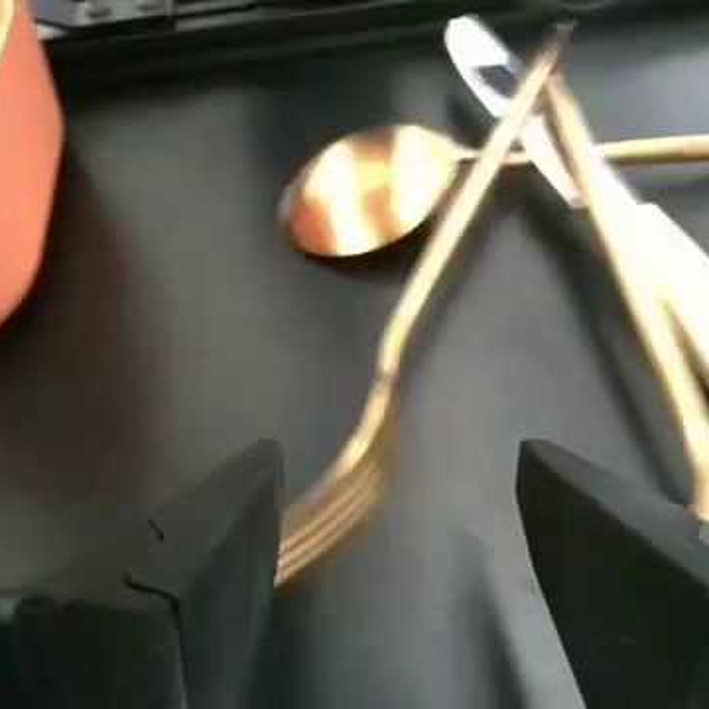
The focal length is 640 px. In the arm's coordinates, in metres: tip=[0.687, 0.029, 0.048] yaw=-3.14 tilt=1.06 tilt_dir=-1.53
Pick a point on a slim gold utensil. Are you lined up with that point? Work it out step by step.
Slim gold utensil: pixel (339, 501)
Spot straight below the gripper: (408, 528)
Offset right in the image ≈ -0.014 m
Offset up in the image ≈ 0.006 m
Image right, in the arm's axes = (cos(yaw), sin(yaw)) = (cos(-3.14), sin(-3.14)) = (-1.000, -0.002)
Image up, in the arm's axes = (-sin(yaw), cos(yaw)) = (0.002, -1.000)
Move = offset right × image right + offset up × image up = -0.014 × (-1.000, -0.002) + 0.006 × (0.002, -1.000) = (0.014, -0.006) m
Goal = tip + move = (0.687, 0.029) + (0.014, -0.006) = (0.701, 0.023) m
Length of the move = √(0.014² + (-0.006)²) = 0.015 m
Lined up (within 0.02 m)? 0.015 < 0.02, so yes
